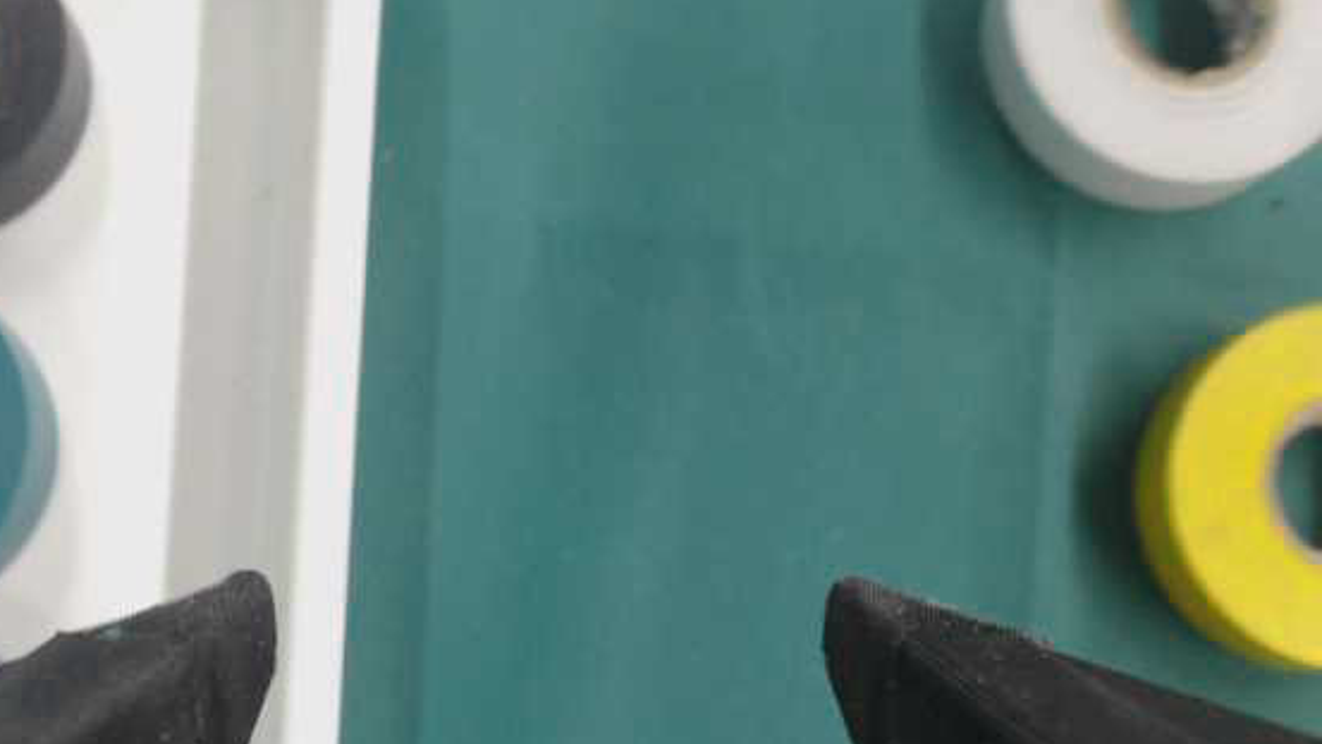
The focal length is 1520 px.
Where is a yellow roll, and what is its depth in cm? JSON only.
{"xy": [1229, 558], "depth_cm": 29.8}
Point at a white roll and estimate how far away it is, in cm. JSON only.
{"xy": [1139, 132], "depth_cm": 30.3}
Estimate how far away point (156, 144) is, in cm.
31.6
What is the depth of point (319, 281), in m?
0.28
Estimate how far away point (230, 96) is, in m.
0.32
